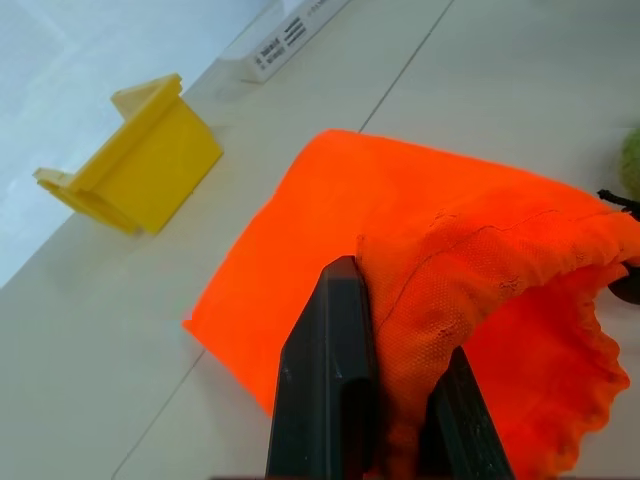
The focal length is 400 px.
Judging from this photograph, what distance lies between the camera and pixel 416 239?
69 millimetres

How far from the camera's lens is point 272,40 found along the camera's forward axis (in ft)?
1.36

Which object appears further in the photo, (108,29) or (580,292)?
(108,29)

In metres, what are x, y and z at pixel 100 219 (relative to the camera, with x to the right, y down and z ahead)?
(-0.189, -0.019, 0.337)

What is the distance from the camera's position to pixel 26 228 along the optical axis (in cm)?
55.3

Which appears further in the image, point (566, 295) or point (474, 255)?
point (566, 295)

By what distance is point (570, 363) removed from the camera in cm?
10.2

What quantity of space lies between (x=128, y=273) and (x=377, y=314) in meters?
0.31

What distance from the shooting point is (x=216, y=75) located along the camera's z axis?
53.6 cm

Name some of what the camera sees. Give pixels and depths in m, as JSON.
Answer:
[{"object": "ruffled orange fabric", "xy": [470, 271], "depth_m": 0.063}]

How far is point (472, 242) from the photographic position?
0.215 ft

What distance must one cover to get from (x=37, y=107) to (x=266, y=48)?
0.36 meters

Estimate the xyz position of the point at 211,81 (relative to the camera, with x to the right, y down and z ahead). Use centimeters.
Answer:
(-14.7, -21.8, 53.4)

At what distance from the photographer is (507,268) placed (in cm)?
6.4

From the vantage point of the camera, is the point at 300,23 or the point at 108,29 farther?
the point at 108,29

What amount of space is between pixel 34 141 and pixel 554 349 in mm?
667

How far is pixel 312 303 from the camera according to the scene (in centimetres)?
7.2
